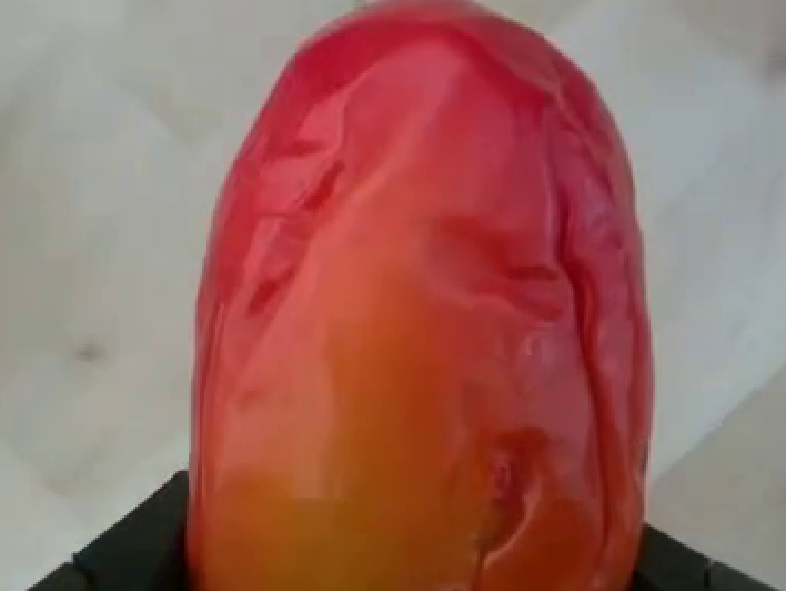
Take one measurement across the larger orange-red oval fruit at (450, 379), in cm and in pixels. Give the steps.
True size ~ 4.7 cm
Endpoints: (194, 379), (651, 379)
Size in pixels = 651 - 194 = 457 px
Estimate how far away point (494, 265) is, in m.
0.063
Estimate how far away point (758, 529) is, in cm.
17.5
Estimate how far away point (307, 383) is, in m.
0.065
